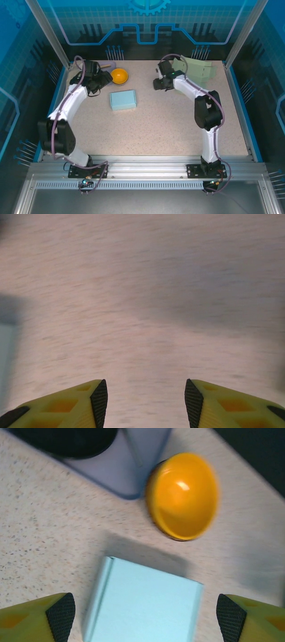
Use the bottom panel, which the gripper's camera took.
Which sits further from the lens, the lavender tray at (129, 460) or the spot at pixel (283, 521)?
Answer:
The spot at pixel (283, 521)
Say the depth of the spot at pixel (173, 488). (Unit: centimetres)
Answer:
Roughly 27.8 centimetres
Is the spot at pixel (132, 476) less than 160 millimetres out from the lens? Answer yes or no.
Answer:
No
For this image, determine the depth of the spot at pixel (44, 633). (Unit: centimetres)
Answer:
Roughly 6.8 centimetres
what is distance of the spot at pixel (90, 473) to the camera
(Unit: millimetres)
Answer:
Roughly 263 millimetres
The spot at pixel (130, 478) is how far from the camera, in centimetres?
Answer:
Roughly 28.8 centimetres
